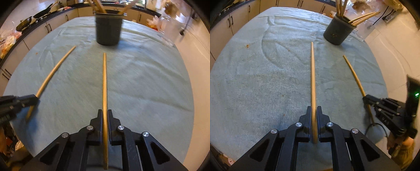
Measured in 3D, the distance from the pale blue-green cloth at 269,79 to the dark utensil cup at 339,33 is 232 mm.
Measured in 3D, the distance from point 323,81 to point 344,50 is 172 mm.
Out of point 348,32 and the pale blue-green cloth at 269,79, closest to the camera is the pale blue-green cloth at 269,79.
